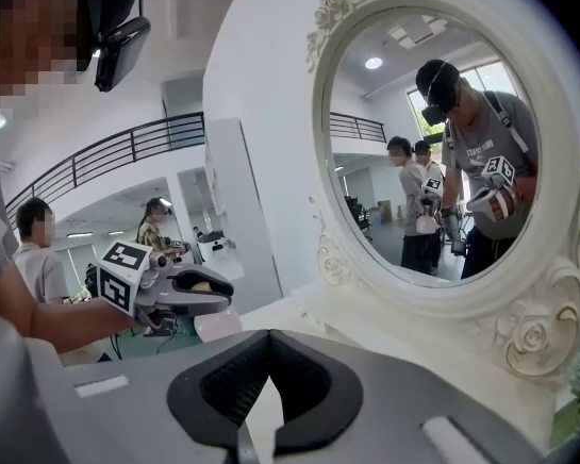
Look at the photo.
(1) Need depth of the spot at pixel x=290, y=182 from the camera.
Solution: Depth: 653 millimetres.
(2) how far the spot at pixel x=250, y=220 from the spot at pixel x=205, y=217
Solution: The distance is about 3770 millimetres.
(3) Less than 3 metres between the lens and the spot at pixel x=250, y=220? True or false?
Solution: True
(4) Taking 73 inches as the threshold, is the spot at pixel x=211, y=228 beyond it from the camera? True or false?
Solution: True
